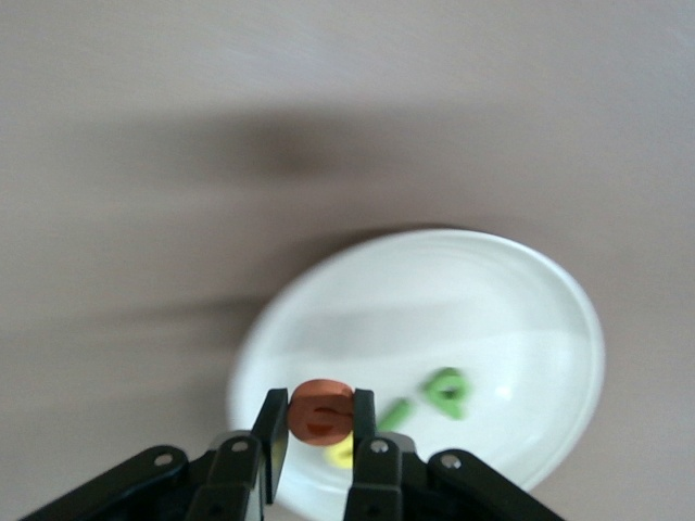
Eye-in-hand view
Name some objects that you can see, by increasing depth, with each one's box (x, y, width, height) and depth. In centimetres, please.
white plate: [228, 230, 376, 291]; 22.5 cm
green plastic stick: [377, 398, 37, 34]; 24.6 cm

